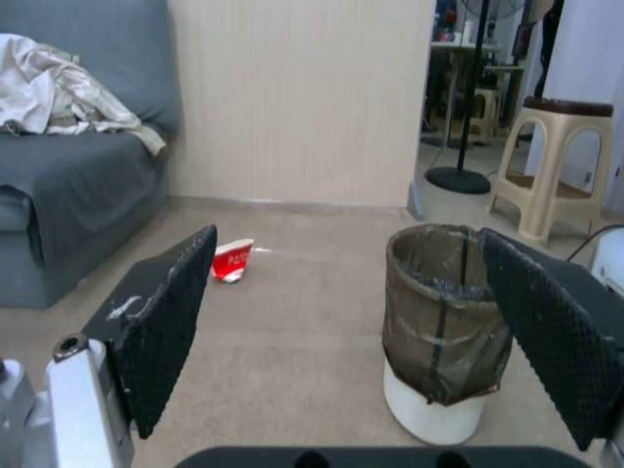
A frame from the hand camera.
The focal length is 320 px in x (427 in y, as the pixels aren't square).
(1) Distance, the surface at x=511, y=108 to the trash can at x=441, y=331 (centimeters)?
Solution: about 412.4 cm
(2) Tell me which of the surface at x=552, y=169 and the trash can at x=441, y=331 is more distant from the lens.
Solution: the surface at x=552, y=169
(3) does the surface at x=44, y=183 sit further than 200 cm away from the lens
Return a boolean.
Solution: false
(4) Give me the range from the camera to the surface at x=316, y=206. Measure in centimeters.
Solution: about 148.4 cm
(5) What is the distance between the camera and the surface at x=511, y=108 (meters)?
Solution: about 3.755 m
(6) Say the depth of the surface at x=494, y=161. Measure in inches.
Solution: about 99.5 in
